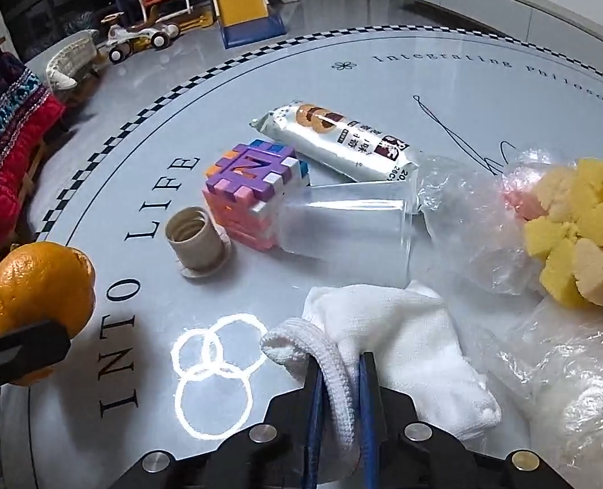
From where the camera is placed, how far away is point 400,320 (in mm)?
125

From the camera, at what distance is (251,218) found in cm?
16.4

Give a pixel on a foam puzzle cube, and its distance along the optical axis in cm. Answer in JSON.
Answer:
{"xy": [250, 186], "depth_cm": 15.8}

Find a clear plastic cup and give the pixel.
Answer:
(347, 232)

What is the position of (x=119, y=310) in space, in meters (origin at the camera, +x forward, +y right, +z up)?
(0.174, -0.102, -0.034)

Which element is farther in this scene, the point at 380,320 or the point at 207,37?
the point at 207,37

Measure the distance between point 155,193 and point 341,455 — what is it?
0.210 m

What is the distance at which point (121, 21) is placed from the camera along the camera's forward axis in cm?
204.8

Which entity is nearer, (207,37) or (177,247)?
(177,247)

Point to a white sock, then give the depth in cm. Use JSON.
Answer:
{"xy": [399, 346], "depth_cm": 12.1}

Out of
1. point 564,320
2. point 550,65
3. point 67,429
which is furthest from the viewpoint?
point 550,65

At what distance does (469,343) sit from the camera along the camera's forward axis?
134 millimetres

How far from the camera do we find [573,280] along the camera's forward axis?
9.8 centimetres

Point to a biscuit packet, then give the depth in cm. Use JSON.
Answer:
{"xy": [336, 141], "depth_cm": 20.1}

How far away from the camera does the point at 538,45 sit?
1.036 m

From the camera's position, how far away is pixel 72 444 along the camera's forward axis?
127 mm

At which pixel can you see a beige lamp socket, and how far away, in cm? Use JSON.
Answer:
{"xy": [194, 237], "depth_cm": 16.3}

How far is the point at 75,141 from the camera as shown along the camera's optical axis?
1.389 m

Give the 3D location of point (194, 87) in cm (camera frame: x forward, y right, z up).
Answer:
(35.2, -12.2, 17.7)

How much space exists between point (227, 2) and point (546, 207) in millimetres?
2602

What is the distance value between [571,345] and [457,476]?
72 mm
